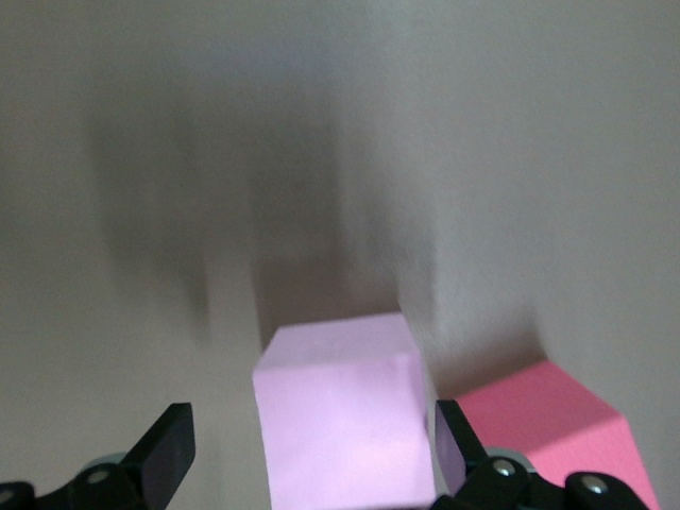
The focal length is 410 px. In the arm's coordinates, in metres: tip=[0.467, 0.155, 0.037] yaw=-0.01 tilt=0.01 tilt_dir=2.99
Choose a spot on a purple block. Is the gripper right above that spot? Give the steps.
Purple block: at (338, 383)
Spot straight below the gripper: (315, 406)
Offset right in the picture: about 0.010 m
Offset up in the picture: about 0.018 m
Picture right, in the arm's axes = (cos(yaw), sin(yaw)) = (cos(-0.01), sin(-0.01)) = (1.000, -0.010)
Picture up, in the arm's axes = (-sin(yaw), cos(yaw)) = (0.010, 1.000)
Move = offset right * picture right + offset up * picture up = 0.010 * (1.000, -0.010) + 0.018 * (0.010, 1.000) = (0.010, 0.018) m
New position = tip + move = (0.467, 0.155) + (0.010, 0.018) = (0.477, 0.173) m
Distance to move = sqrt(0.010^2 + 0.018^2) = 0.021 m
Lined up (within 0.02 m)? 0.021 >= 0.02, so no
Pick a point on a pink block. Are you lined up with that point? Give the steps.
Pink block: at (539, 413)
Spot straight below the gripper: (315, 406)
Offset right in the picture: about 0.093 m
Offset up in the picture: about -0.008 m
Picture right, in the arm's axes = (cos(yaw), sin(yaw)) = (cos(-0.01), sin(-0.01)) = (1.000, -0.010)
Picture up, in the arm's axes = (-sin(yaw), cos(yaw)) = (0.010, 1.000)
Move = offset right * picture right + offset up * picture up = 0.093 * (1.000, -0.010) + (-0.008) * (0.010, 1.000) = (0.093, -0.009) m
New position = tip + move = (0.467, 0.155) + (0.093, -0.009) = (0.560, 0.146) m
Distance to move = sqrt(0.093^2 + (-0.009)^2) = 0.093 m
Lined up (within 0.02 m)? 0.093 >= 0.02, so no
